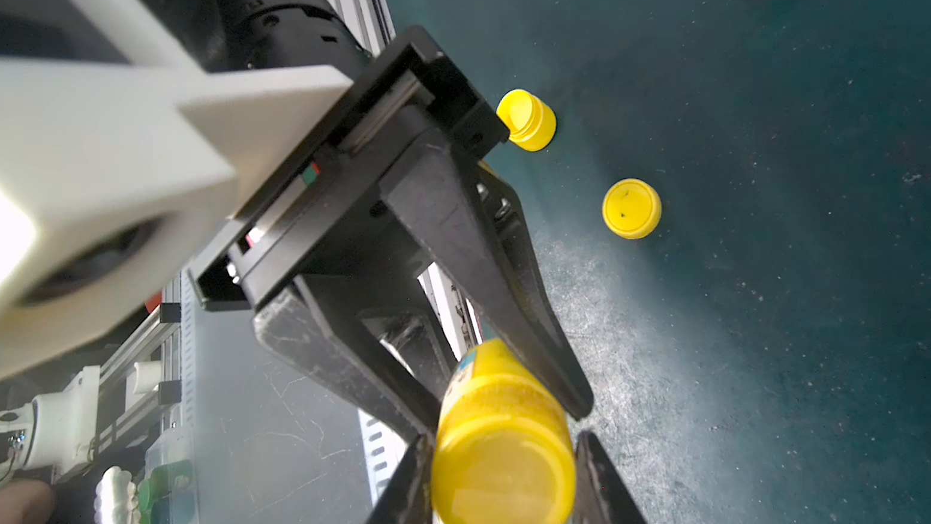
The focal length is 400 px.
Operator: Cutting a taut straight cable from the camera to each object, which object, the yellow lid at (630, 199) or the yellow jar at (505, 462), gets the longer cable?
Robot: The yellow lid
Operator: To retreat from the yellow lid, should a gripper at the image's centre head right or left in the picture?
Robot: Left
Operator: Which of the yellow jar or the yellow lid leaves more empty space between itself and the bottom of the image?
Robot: The yellow lid
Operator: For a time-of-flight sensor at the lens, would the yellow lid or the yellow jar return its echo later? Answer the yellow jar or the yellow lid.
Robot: The yellow lid
